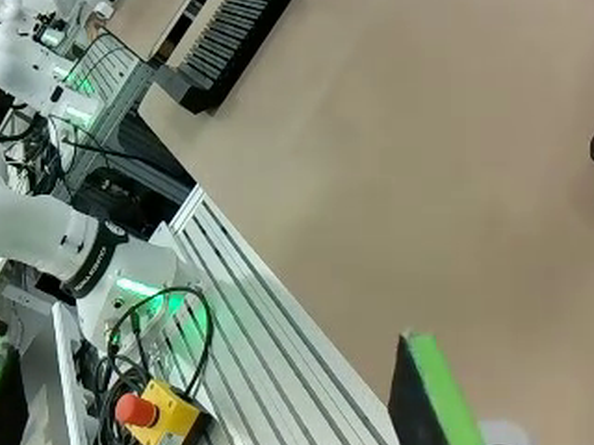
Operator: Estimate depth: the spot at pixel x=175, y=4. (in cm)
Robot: Roughly 195.3 cm.
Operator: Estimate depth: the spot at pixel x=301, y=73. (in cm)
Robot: Looks like 72.8 cm.
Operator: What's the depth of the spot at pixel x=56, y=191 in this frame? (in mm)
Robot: It's about 1977 mm away.
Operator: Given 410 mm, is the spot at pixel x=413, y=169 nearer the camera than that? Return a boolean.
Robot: False
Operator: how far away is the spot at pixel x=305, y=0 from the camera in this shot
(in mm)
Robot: It's 808 mm away.
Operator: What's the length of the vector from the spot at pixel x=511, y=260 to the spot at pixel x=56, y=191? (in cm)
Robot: Roughly 180.4 cm in a straight line.
